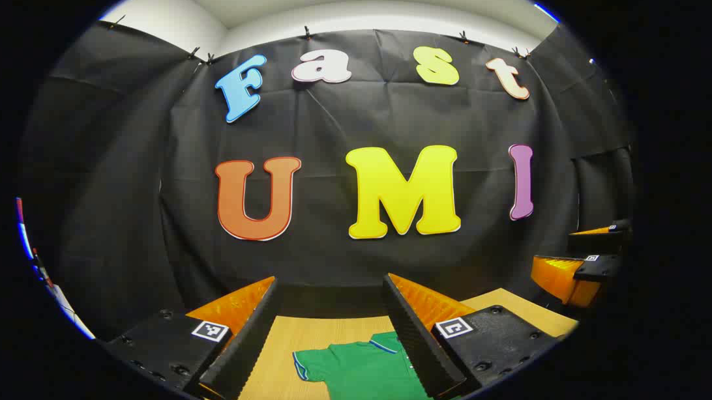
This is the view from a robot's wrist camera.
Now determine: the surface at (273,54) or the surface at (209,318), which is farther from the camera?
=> The surface at (273,54).
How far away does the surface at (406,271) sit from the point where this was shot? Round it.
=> 23 in.
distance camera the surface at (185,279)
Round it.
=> 20 in.
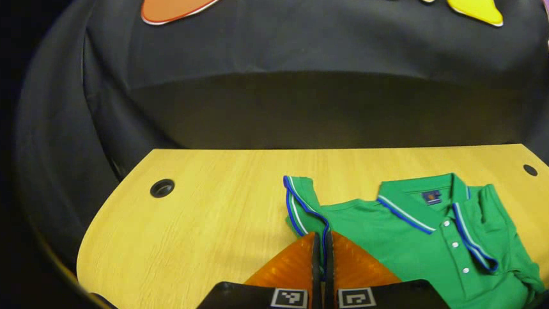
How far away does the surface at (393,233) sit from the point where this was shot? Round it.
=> 8 in.
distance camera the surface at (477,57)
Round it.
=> 8 in.
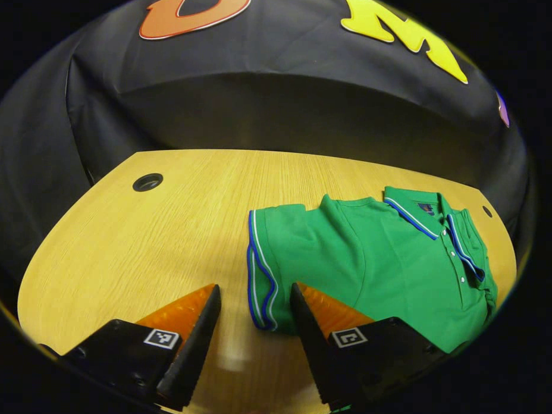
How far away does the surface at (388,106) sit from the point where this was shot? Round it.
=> 10 in.
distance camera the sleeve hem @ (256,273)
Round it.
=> 6 in.
